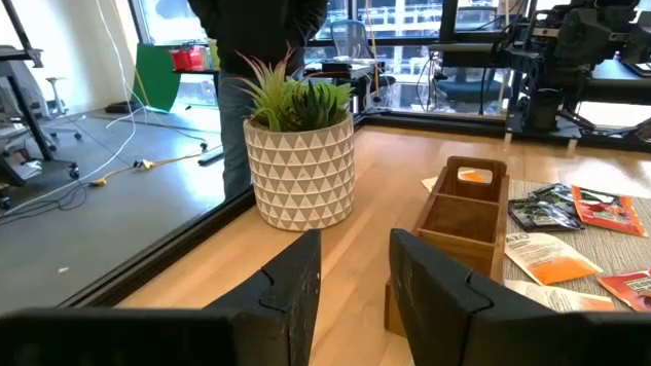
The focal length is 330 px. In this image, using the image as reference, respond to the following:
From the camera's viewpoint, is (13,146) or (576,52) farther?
(13,146)

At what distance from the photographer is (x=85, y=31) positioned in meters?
4.040

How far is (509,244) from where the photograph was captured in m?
0.355

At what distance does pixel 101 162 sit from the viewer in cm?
300.5

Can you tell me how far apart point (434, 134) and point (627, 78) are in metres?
0.582

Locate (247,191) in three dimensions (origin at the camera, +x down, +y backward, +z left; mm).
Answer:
(12, -466, 109)

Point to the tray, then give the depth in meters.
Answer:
(455, 220), 0.347 meters

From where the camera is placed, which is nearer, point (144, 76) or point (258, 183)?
point (258, 183)

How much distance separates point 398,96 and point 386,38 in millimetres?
600

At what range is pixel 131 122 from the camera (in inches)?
165.00

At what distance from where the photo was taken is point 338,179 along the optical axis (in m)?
0.386

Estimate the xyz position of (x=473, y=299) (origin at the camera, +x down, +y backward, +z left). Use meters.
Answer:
(0.022, -0.062, -0.028)

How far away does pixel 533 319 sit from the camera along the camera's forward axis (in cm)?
4.5

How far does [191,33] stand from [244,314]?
15.979ft

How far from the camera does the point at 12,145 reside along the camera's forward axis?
115.68 inches

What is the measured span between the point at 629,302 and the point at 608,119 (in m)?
0.604

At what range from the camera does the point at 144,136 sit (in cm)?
364.3

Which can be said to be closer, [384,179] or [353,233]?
[353,233]
